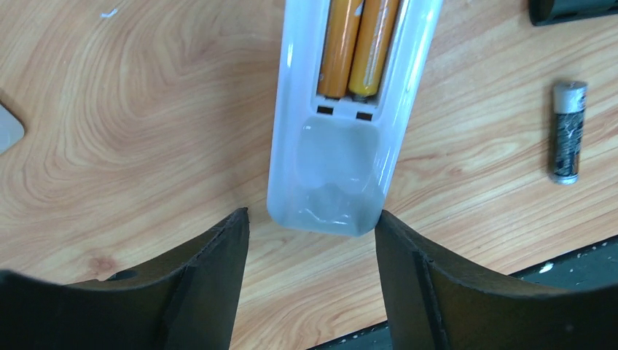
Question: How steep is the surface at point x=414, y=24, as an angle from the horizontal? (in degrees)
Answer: 3 degrees

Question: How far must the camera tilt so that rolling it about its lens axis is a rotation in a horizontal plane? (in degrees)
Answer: 27 degrees

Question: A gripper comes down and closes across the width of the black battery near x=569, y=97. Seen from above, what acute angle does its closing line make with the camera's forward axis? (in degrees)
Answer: 73 degrees

